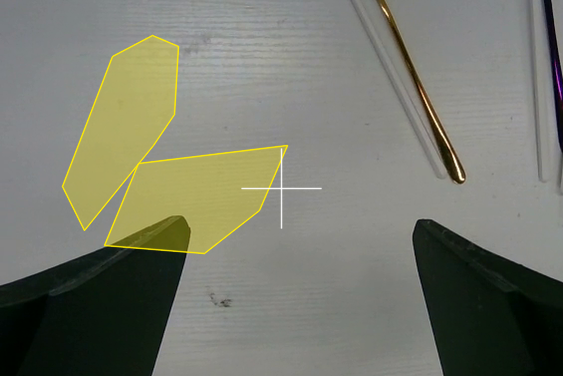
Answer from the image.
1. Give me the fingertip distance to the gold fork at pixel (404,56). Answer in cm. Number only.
18.4
